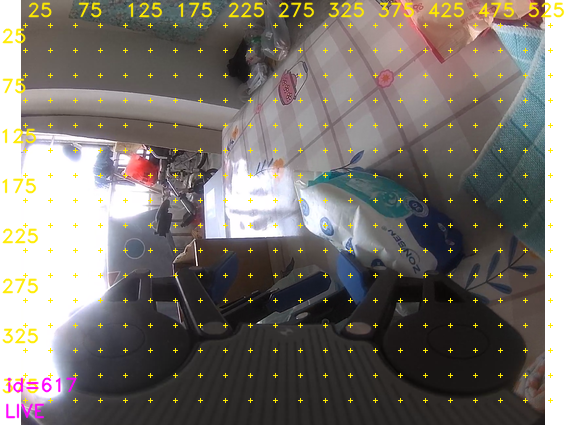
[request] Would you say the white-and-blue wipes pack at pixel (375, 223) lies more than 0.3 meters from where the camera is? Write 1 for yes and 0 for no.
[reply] 0
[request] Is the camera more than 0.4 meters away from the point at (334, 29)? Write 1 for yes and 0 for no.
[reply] 0
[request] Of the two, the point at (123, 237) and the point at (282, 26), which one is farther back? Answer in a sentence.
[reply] Between the point at (282, 26) and the point at (123, 237), the one that lies farther from the camera is the point at (123, 237).
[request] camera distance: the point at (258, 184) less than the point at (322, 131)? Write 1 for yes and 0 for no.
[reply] 0
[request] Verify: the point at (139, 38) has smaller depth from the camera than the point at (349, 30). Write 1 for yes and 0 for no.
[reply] 0
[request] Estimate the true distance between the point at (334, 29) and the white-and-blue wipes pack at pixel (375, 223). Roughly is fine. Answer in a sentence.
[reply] The estimated distance from the white-and-blue wipes pack at pixel (375, 223) to the point at (334, 29) is 0.28 meters.
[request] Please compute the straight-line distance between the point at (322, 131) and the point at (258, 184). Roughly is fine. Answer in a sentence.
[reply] The vector from the point at (322, 131) to the point at (258, 184) has a length of 0.17 meters.
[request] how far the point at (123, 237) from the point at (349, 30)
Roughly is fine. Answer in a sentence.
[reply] The estimated distance from the point at (349, 30) to the point at (123, 237) is 2.56 meters.
